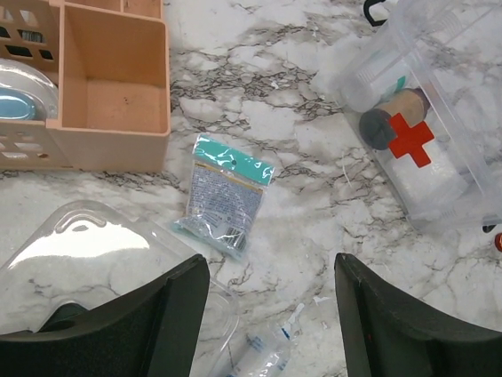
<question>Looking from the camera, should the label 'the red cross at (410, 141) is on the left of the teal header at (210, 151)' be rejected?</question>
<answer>Yes</answer>
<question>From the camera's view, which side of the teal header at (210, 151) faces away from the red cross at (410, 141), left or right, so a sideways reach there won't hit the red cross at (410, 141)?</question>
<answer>Left</answer>
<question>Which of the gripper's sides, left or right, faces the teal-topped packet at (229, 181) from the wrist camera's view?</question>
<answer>Left</answer>
